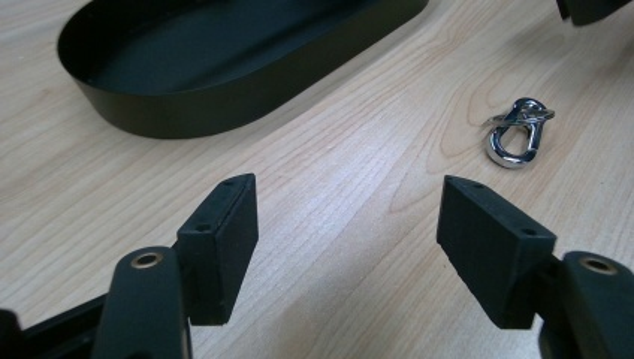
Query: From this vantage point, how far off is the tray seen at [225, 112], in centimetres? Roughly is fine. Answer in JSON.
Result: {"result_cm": 17}
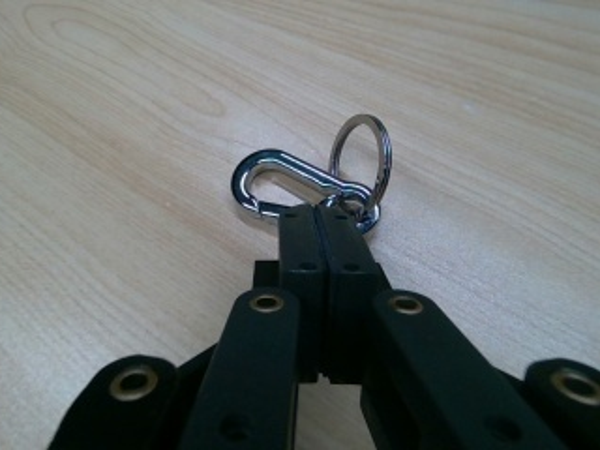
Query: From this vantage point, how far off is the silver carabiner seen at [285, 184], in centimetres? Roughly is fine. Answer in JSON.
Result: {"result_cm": 13}
